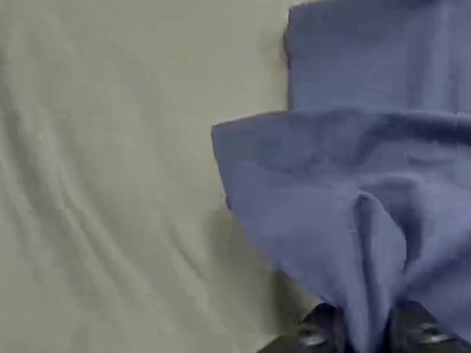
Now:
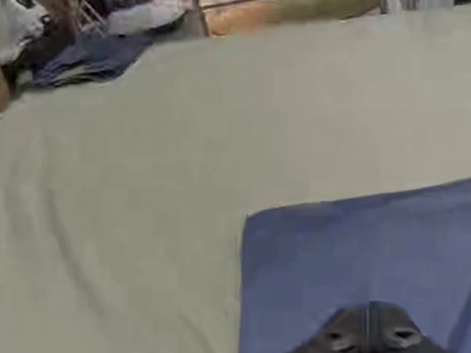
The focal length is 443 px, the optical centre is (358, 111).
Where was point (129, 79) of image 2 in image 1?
out of view
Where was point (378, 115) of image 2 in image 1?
out of view
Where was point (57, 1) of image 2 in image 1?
out of view
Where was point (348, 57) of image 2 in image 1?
out of view
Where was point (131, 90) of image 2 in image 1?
out of view
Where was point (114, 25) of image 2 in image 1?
out of view
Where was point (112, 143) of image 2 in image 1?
out of view
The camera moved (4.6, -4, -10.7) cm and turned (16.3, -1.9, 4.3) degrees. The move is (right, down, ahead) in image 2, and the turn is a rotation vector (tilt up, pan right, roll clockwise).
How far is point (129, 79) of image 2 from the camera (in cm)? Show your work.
Match in image 1: out of view, so can't triangulate
Depth by eye ≈ 85.7 cm
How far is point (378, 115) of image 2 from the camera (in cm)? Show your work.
Match in image 1: out of view, so can't triangulate
Depth by eye ≈ 58.2 cm
